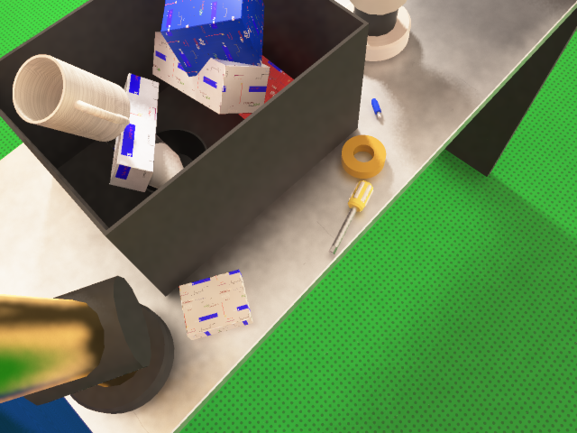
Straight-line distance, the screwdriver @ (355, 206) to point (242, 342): 25 cm.
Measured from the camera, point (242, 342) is 68 cm away.
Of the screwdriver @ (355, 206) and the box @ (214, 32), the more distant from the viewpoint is the screwdriver.
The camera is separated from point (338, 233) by 72 cm.
